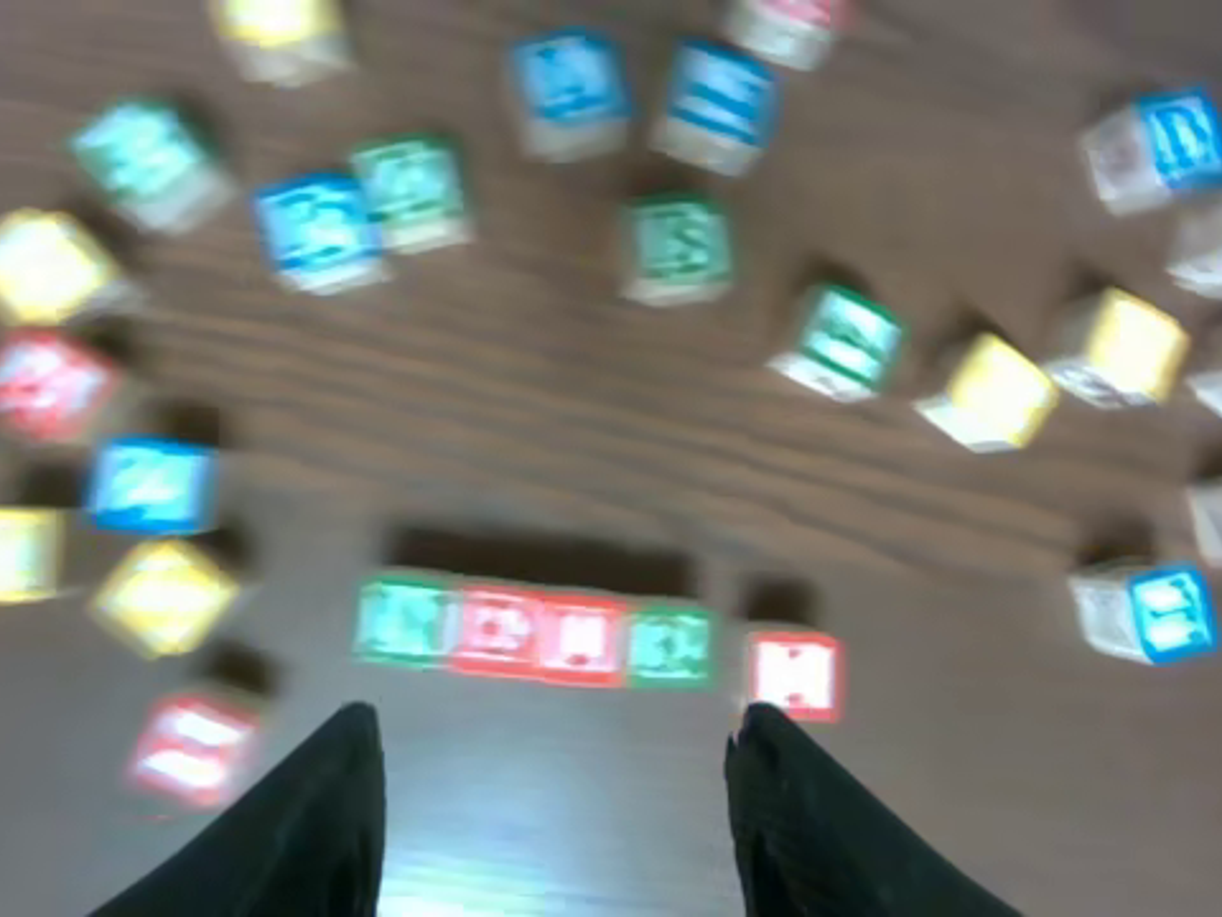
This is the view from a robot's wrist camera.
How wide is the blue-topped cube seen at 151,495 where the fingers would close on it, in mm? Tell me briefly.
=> I'd say 40 mm.
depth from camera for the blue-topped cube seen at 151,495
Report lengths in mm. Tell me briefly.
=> That's 277 mm.
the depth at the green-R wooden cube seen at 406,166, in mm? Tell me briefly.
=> 290 mm from the camera.
